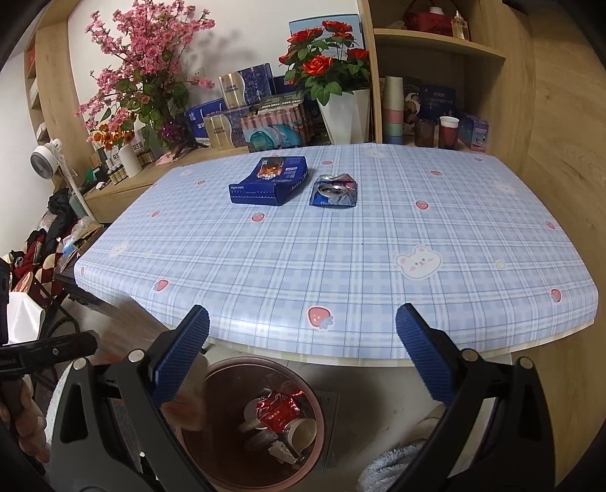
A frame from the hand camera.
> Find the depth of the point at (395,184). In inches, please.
Depth: 17.2 inches.
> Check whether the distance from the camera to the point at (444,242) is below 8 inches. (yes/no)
No.
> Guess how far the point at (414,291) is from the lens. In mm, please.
The depth is 251 millimetres.
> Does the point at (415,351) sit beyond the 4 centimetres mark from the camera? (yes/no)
Yes.
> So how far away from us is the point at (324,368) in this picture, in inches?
Approximately 25.2 inches.
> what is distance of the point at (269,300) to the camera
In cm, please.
Around 27.6 centimetres.
